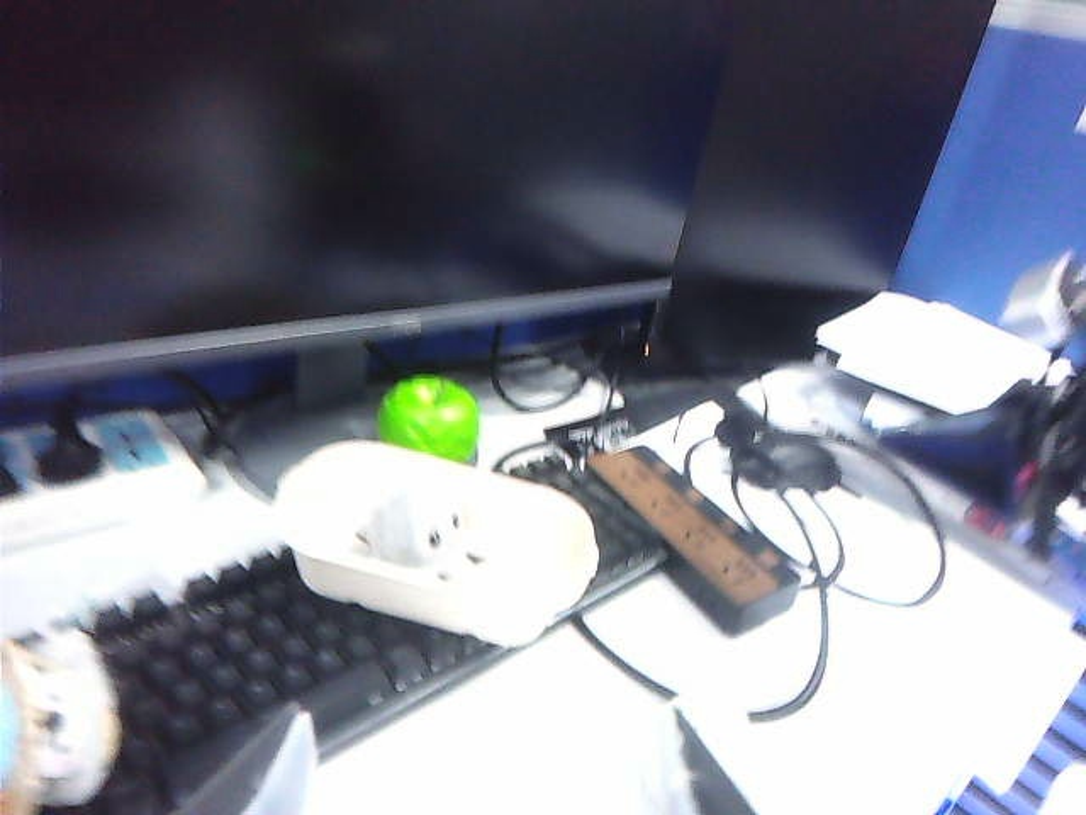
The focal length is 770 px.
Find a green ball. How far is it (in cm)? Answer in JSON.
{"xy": [428, 415], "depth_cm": 58.8}
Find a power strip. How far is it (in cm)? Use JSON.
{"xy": [148, 474], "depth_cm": 54.1}
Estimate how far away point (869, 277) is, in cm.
92.0
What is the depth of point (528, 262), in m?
0.640
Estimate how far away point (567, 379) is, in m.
0.870
